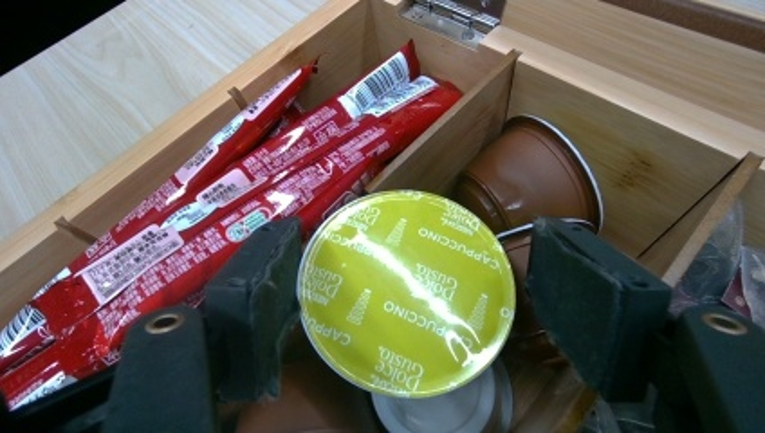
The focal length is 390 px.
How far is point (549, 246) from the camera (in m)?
0.085
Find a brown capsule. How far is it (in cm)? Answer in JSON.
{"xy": [527, 177], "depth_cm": 12.6}
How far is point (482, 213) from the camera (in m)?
0.130
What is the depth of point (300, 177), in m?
0.119
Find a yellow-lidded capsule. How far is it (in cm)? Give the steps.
Position in the image: (406, 291)
Edges: (298, 294), (515, 294)
Apparent size = 515 - 298 = 217 px
Physical size ≈ 4.8 cm
Distance from the camera = focal length × physical size / apparent size = 390 × 4.8 / 217 = 8.6 cm
